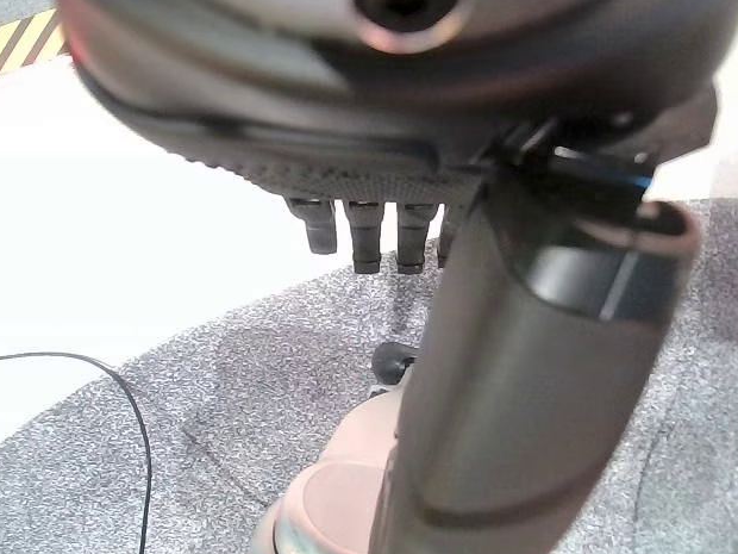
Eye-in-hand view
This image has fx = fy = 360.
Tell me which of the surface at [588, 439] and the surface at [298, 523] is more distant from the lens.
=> The surface at [298, 523].
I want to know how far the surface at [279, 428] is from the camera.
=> 51.9 cm.
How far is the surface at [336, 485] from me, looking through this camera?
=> 17.2 cm.
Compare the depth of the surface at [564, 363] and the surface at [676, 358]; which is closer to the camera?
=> The surface at [564, 363].
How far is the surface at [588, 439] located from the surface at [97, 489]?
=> 68.8 cm.
